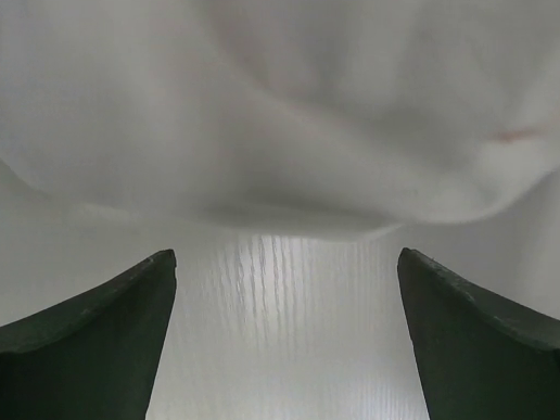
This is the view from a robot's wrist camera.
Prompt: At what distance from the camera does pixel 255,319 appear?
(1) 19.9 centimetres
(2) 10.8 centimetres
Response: 1

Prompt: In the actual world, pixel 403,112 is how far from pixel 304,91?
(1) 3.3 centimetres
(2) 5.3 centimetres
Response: 2

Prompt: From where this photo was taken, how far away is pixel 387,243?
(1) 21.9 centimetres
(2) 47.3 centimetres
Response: 1

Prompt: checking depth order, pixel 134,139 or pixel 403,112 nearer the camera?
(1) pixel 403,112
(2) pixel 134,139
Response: 2

